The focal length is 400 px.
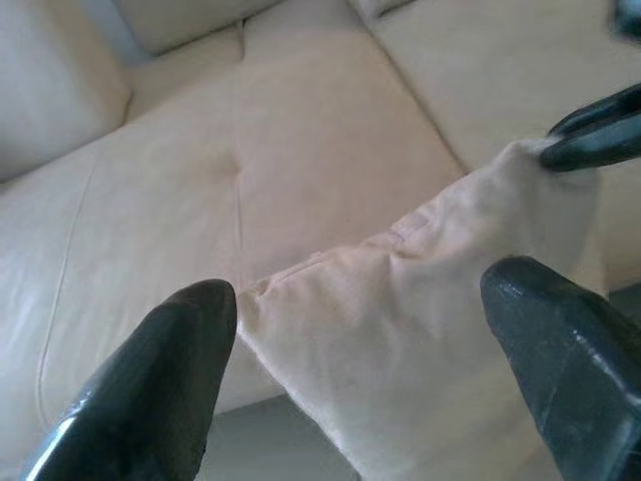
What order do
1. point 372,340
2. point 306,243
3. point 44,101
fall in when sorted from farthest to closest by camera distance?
point 44,101 → point 306,243 → point 372,340

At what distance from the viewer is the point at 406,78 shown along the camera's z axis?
65.0 centimetres

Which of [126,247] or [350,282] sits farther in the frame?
[126,247]

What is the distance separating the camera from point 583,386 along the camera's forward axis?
0.066 meters

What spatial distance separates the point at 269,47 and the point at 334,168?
46.0 cm

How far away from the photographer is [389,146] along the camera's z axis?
518mm

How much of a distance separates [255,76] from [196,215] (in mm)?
370

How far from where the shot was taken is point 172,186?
61.3 centimetres

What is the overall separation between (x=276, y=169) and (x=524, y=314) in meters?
0.500

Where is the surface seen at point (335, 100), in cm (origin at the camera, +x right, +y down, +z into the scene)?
(2.3, -23.0, 63.3)

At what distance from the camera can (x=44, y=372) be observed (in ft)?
1.596

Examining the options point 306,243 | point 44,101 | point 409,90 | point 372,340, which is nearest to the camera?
point 372,340

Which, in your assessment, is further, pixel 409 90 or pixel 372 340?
pixel 409 90

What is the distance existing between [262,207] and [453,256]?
1.030 ft

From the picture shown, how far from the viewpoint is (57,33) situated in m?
0.775

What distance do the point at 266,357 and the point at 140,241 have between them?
1.190 ft

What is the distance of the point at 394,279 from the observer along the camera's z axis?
26.2cm

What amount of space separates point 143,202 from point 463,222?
19.95 inches

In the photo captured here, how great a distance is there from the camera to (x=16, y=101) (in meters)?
0.789

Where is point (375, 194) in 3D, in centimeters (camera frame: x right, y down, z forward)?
(6.4, -6.0, 47.2)

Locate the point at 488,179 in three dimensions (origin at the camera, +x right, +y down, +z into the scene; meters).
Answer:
(0.107, -0.042, 0.255)

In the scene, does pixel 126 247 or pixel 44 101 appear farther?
pixel 44 101

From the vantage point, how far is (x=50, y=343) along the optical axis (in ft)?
1.656
